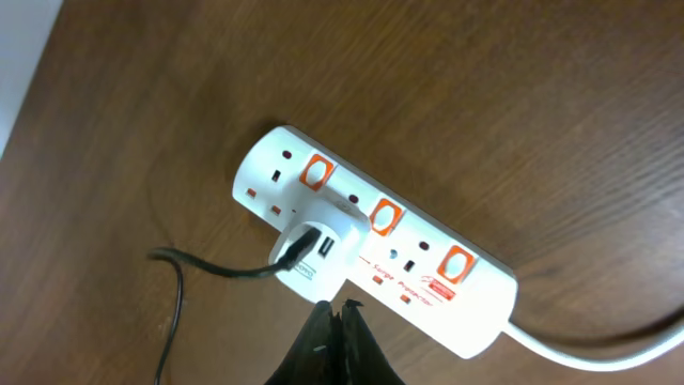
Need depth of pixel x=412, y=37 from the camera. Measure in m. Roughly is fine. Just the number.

0.22

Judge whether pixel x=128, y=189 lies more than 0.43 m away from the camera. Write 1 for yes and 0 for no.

0

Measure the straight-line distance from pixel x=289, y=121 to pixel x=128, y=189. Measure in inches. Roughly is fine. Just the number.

7

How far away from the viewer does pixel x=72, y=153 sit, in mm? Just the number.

338

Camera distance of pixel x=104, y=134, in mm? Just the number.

320

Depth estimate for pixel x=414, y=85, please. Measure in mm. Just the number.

230

